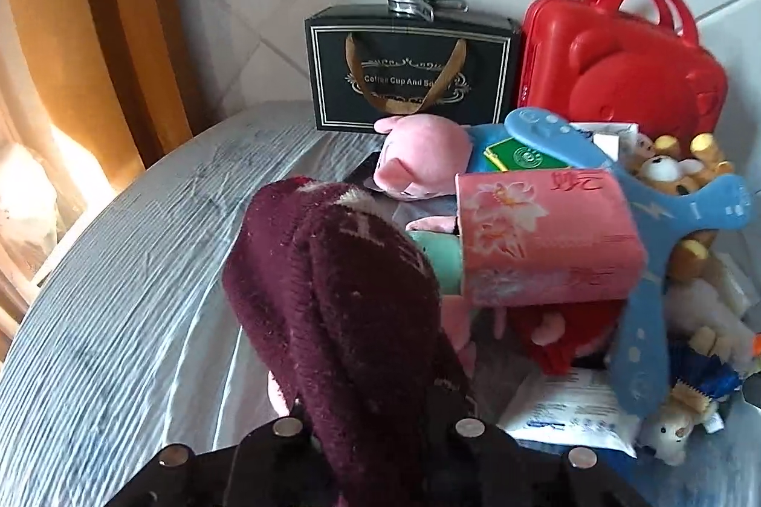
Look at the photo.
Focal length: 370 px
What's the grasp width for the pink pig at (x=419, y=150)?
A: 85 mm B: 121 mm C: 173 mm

A: 85 mm

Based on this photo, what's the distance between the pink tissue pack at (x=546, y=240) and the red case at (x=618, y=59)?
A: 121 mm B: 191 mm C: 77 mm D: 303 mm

D: 303 mm

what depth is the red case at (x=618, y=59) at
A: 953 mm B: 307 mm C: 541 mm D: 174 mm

B: 307 mm

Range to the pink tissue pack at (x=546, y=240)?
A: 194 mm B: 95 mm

A: 194 mm

